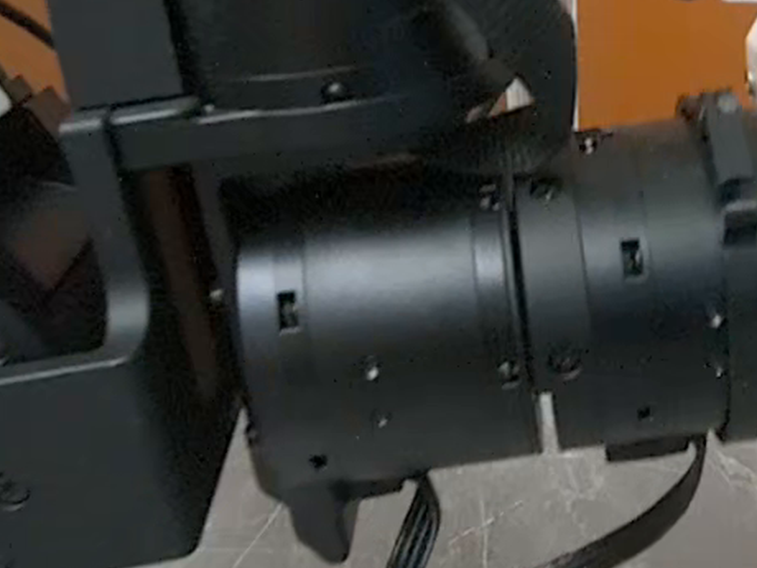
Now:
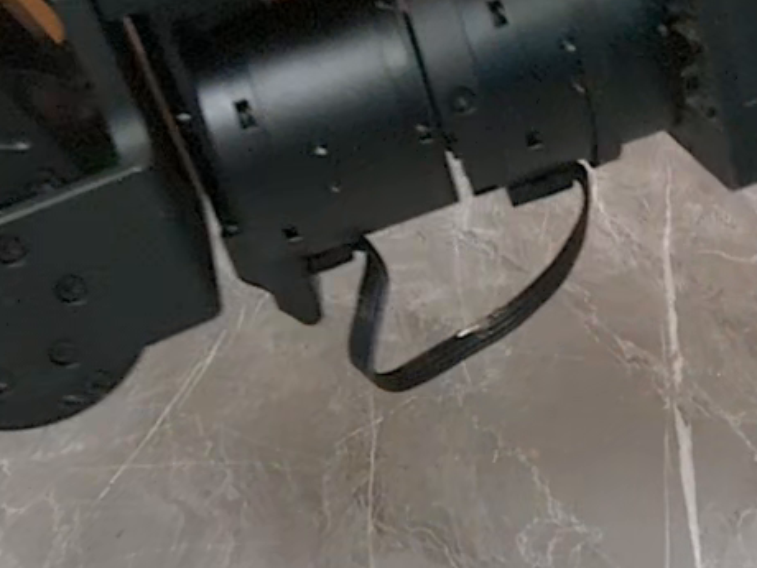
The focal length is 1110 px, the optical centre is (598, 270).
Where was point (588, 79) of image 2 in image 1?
moved
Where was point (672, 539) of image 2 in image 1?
out of view
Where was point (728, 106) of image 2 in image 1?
moved
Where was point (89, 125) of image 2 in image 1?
moved
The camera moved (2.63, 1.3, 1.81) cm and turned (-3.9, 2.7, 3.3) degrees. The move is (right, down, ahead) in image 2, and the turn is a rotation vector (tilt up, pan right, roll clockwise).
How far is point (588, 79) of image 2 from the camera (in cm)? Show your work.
Same point in image 1: it moved, so can't triangulate
Depth ≈ 24.8 cm
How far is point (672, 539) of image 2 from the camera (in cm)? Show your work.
Same point in image 1: out of view, so can't triangulate
Depth ≈ 37.8 cm
